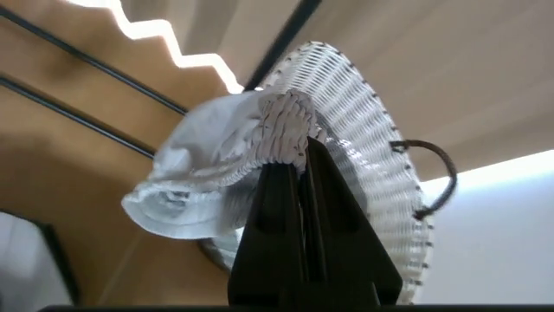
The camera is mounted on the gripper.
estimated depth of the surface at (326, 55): 554 mm
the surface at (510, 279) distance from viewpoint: 735 mm
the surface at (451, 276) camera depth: 861 mm
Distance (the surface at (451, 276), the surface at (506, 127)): 463 mm
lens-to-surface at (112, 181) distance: 702 mm
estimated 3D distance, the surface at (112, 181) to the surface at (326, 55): 589 mm
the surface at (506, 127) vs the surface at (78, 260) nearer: The surface at (78, 260)
